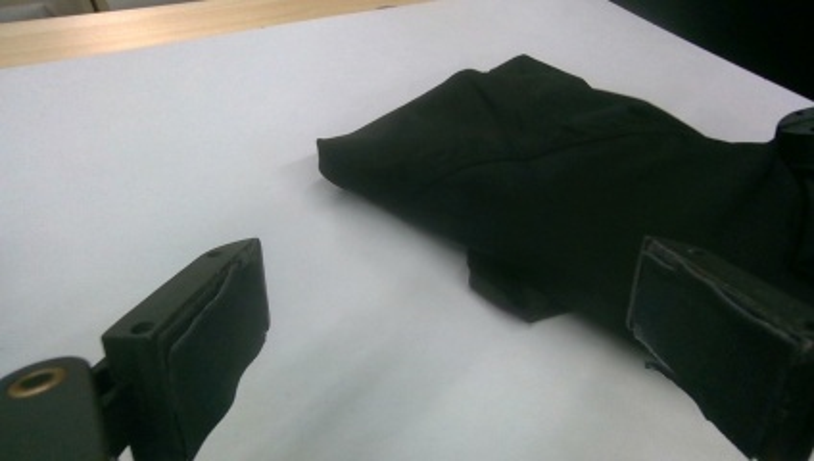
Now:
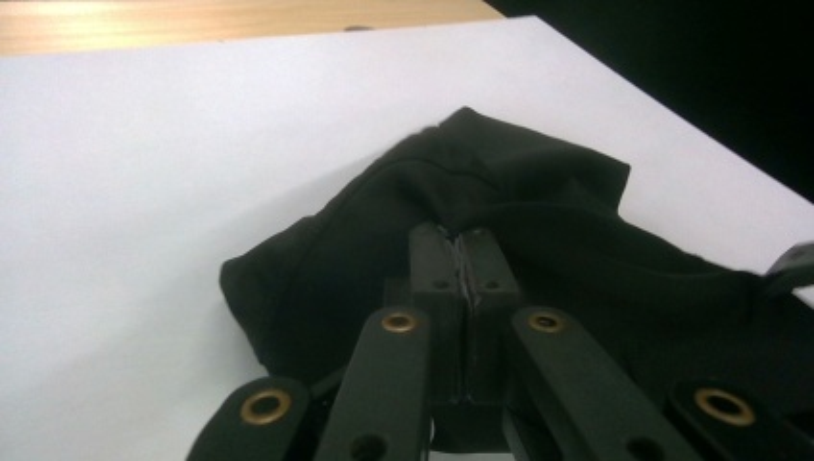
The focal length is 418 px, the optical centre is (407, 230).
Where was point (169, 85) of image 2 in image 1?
[221, 67]
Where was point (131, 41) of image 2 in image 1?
[184, 36]
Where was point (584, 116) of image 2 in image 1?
[620, 68]
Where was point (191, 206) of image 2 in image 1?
[249, 165]
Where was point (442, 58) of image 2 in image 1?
[471, 26]
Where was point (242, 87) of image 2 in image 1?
[285, 64]
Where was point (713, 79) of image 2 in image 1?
[765, 24]
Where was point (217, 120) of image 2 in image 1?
[265, 93]
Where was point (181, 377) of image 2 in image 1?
hidden
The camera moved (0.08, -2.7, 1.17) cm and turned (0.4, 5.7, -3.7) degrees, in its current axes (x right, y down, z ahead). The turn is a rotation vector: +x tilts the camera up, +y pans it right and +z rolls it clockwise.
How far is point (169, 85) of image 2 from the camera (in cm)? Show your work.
In image 1: (221, 67)
Lens distortion: small
Corrected for the turn = (221, 67) rotated by (-0.4, -5.7, 3.7) degrees = (181, 49)
Shift in y = 49 - 85 = -36 px
Pixels from centre = 49 - 230 = -181 px
Depth = (focal length * move down - pixels from centre * move ahead) / shift = (418 * (-2.7) - (-181) * 1.17) / (-36) = (-1128.6 - (-211.77)) / (-36) = -916.83 / (-36) = 25.5 cm
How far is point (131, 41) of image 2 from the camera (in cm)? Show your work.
In image 1: (184, 36)
Lens distortion: small
Corrected for the turn = (184, 36) rotated by (-0.4, -5.7, 3.7) degrees = (142, 12)
Shift in y = 12 - 41 = -29 px
Pixels from centre = 12 - 230 = -218 px
Depth = (focal length * move down - pixels from centre * move ahead) / shift = (418 * (-2.7) - (-218) * 1.17) / (-29) = (-1128.6 - (-255.06)) / (-29) = -873.54 / (-29) = 30.1 cm
